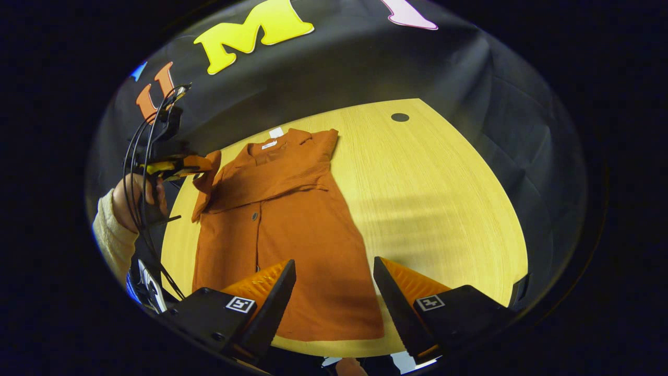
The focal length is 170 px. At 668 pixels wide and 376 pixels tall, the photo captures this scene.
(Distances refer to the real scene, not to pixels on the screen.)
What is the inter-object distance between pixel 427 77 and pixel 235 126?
0.754 m

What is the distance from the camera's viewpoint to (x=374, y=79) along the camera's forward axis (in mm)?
425

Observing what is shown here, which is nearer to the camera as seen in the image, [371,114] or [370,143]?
[370,143]

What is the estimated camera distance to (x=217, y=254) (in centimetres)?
30.5

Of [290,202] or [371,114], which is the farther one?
[371,114]

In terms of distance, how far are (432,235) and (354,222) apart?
13.6 cm

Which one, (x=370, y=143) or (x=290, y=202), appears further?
(x=370, y=143)

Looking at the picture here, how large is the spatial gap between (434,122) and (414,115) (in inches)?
2.79

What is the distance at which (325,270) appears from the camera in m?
0.237

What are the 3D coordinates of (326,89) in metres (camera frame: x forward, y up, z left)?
(0.452, 0.379, 0.026)

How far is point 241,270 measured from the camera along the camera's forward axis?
0.862 ft

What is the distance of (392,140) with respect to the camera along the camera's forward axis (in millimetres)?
384

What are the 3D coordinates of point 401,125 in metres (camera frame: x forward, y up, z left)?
(0.414, 0.212, -0.187)

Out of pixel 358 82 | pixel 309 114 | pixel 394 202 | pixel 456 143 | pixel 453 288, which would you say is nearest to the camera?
pixel 453 288

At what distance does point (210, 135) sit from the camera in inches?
20.98

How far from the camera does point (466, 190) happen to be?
0.839ft

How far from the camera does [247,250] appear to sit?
0.285 m

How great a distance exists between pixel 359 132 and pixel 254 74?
387mm

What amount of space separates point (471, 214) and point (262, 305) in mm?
329

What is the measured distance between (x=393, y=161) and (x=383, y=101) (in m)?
0.357

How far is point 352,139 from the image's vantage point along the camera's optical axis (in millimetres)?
418

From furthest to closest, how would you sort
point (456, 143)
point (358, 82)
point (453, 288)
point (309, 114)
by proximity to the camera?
point (309, 114), point (358, 82), point (456, 143), point (453, 288)

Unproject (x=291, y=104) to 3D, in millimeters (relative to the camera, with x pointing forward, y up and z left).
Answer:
(496, 342, 150)
